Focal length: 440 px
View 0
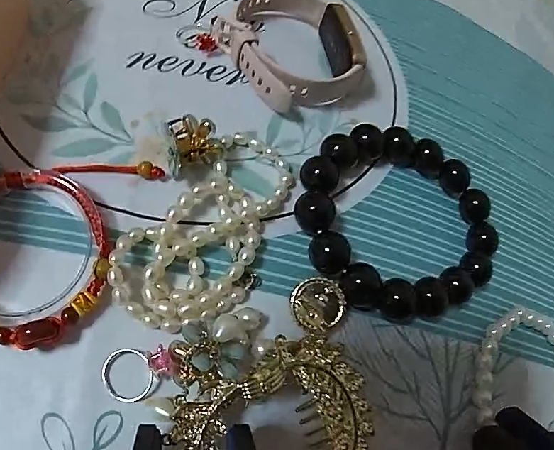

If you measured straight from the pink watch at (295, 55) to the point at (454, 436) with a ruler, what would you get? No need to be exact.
~7 inches.

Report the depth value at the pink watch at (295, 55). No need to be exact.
~8 inches.

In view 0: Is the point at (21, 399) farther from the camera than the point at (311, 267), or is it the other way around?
The point at (311, 267).

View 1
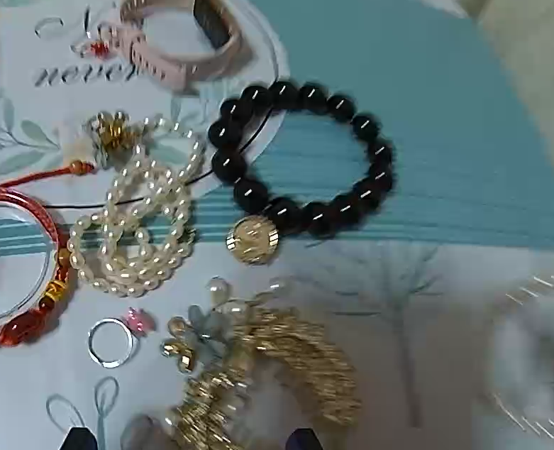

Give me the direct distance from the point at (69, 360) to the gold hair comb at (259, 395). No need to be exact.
~3 inches.

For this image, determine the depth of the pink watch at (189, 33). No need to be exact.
~9 inches.

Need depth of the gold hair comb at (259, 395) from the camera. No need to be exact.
~6 inches.

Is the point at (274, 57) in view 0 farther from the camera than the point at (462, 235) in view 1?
No.

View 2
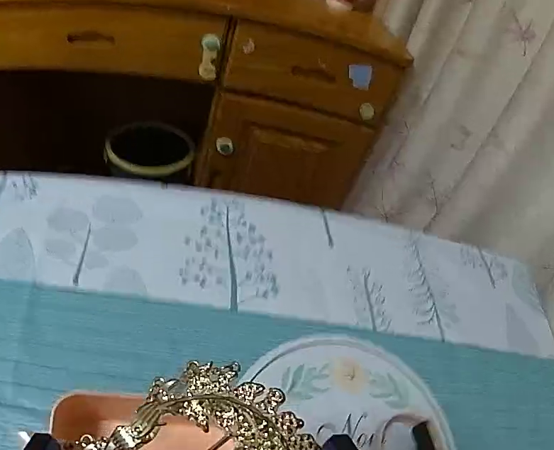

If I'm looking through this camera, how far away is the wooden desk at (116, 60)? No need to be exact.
~29 inches.

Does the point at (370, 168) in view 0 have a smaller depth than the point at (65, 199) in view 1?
No.

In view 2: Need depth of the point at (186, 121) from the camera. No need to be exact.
~40 inches.

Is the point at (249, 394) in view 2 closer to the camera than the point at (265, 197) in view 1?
Yes.

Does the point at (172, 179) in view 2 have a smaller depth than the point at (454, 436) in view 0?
No.

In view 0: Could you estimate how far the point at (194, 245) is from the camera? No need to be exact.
~6 inches.

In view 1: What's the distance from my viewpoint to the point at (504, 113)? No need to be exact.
~12 inches.

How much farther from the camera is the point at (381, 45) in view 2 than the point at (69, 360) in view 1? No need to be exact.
26 inches.

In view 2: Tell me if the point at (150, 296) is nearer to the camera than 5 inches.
No.

